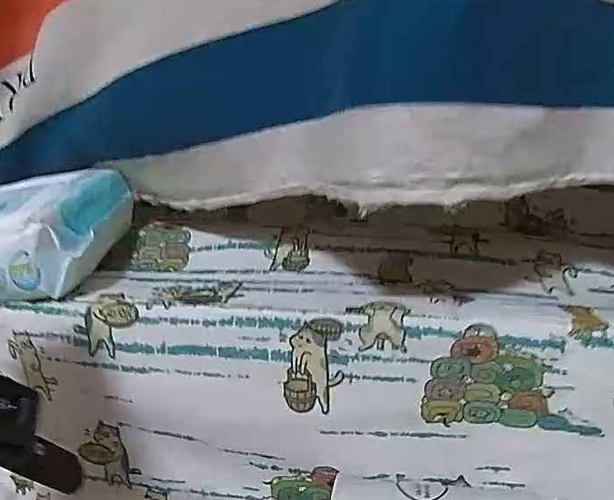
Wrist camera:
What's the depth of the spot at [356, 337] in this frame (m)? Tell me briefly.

That's 0.291 m.

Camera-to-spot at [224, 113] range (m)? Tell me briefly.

Somewhere near 0.330 m.

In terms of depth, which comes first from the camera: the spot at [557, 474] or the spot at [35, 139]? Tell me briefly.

The spot at [557, 474] is nearer the lens.

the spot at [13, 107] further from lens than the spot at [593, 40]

yes

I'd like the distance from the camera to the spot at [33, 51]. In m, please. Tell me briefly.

About 0.374 m from the camera.

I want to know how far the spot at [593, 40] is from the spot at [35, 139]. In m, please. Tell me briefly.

0.398 m

